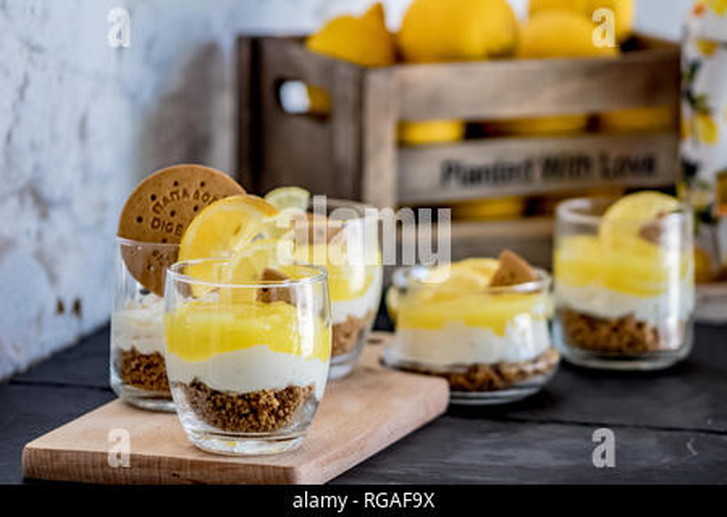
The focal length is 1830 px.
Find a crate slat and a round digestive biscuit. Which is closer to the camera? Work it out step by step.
Crate slat: at (533, 165), depth ≈ 130.6 cm
Round digestive biscuit: at (167, 217), depth ≈ 93.6 cm
Comparison: 93.6 < 130.6
Closer: round digestive biscuit
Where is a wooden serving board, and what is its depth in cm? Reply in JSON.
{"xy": [175, 459], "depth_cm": 86.1}
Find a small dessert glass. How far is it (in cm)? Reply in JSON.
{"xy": [247, 357], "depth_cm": 84.5}
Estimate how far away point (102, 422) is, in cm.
91.8
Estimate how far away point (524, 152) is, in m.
1.303
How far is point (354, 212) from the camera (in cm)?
102.5
